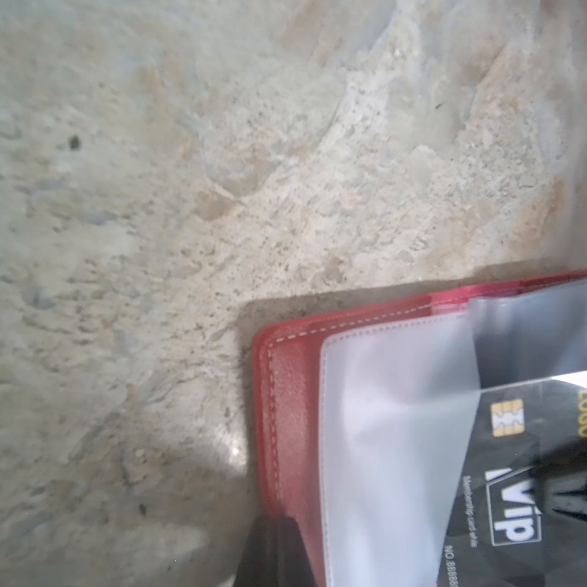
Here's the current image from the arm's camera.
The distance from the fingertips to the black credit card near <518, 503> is 8.8 cm.
